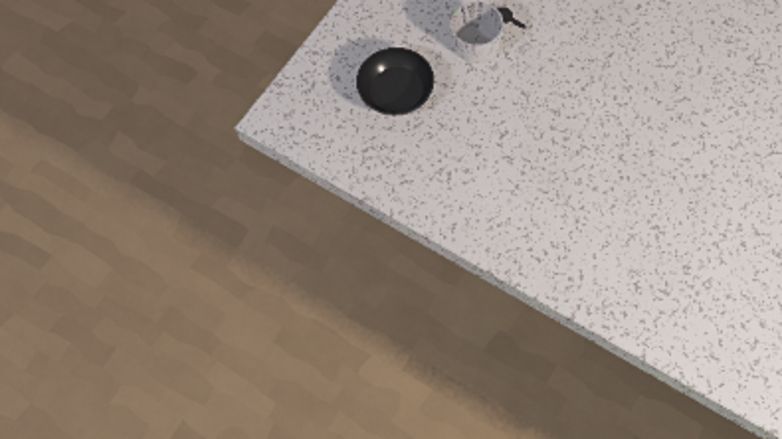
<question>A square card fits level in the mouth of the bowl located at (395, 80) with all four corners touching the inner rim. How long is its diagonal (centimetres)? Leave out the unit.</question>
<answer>7.6</answer>
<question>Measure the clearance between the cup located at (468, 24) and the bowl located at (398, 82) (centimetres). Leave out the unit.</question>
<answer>3.5</answer>
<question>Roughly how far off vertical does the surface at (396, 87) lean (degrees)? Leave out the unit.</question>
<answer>90</answer>
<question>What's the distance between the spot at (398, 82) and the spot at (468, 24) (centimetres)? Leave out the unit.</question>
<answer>10.0</answer>
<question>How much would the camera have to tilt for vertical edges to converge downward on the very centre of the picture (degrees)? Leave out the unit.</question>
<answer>24</answer>
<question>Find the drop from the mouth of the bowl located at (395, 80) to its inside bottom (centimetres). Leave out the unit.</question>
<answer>1.8</answer>
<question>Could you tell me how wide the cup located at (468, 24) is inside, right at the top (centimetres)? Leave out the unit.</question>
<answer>5.2</answer>
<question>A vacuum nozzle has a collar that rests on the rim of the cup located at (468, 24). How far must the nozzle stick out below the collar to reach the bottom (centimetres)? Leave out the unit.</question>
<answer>3.3</answer>
